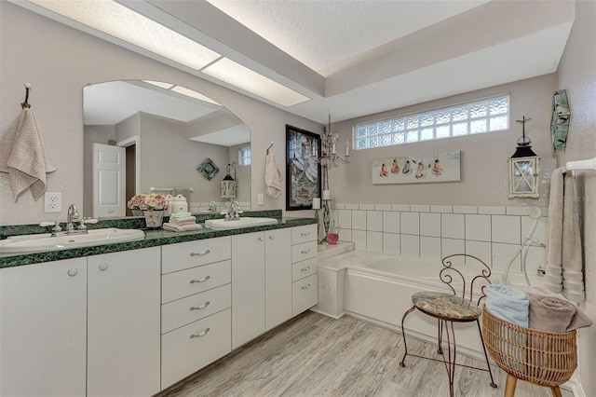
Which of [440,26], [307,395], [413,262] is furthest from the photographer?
[413,262]

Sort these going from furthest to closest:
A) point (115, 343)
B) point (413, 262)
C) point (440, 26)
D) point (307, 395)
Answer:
point (413, 262) > point (440, 26) > point (307, 395) > point (115, 343)

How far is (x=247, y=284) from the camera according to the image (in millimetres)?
1885

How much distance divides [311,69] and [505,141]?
192 centimetres

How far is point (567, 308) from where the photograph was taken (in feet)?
3.65

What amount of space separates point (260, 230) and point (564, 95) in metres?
2.26

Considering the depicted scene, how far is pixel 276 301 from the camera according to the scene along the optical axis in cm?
213

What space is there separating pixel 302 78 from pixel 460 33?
1242 millimetres

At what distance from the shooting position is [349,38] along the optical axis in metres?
2.06

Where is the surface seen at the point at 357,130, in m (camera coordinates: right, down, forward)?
(0.78, -0.89, 3.35)

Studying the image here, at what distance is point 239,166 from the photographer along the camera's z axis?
2.51m

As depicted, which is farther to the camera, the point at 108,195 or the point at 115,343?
the point at 108,195

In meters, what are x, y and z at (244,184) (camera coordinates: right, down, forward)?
(-0.54, -0.14, 2.54)

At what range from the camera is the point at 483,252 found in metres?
2.44

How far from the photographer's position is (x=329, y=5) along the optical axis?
1708 millimetres

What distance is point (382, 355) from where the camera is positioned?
6.21 ft

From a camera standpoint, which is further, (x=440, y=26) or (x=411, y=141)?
(x=411, y=141)

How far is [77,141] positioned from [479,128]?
3.26 meters

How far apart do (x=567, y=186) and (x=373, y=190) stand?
192 centimetres

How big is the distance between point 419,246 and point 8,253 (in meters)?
3.10

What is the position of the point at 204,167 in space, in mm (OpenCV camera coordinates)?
(-830, -277, 2246)

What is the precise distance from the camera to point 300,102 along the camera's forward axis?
2748 millimetres

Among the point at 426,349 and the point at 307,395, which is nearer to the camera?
the point at 307,395
